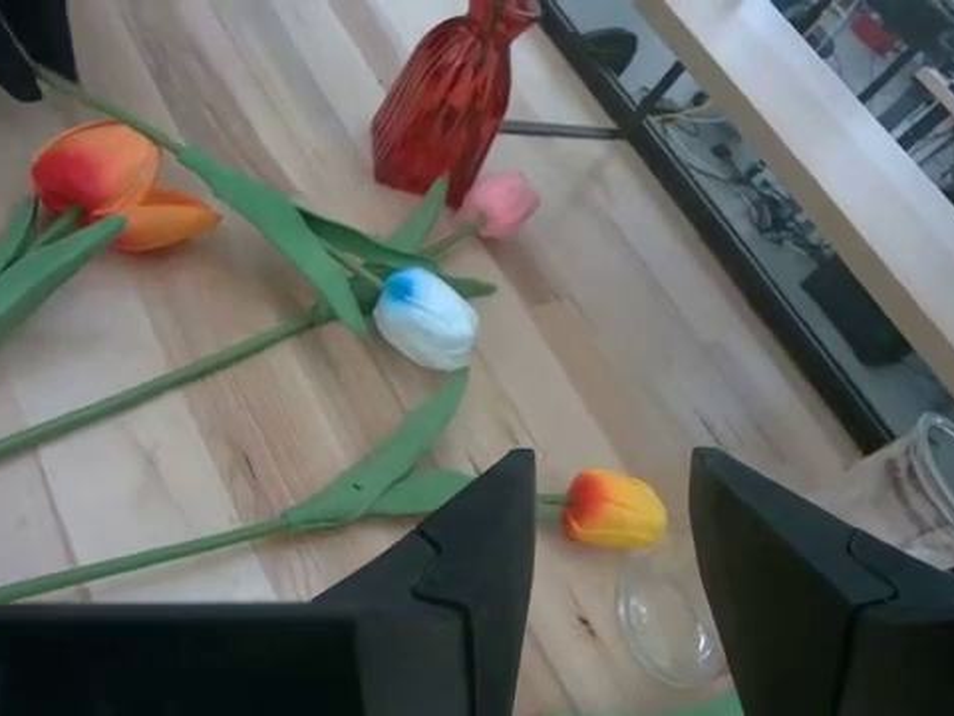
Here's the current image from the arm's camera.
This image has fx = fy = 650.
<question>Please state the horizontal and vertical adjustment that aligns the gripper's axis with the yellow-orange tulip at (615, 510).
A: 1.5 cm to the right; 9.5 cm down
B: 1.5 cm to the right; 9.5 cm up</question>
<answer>A</answer>
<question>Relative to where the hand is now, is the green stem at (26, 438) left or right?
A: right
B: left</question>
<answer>B</answer>
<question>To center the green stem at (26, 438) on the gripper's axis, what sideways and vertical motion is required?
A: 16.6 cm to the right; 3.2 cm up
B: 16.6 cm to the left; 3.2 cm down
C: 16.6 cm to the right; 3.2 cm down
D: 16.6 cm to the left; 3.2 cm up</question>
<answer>B</answer>
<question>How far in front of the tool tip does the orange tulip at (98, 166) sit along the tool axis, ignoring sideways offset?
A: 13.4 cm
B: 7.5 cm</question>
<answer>A</answer>
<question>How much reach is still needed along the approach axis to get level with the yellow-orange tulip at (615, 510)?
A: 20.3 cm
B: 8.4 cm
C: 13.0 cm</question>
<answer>C</answer>
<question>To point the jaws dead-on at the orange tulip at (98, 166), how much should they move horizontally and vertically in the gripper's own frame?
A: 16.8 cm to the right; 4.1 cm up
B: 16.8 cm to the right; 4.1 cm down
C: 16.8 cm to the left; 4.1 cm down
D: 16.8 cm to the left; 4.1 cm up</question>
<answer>D</answer>
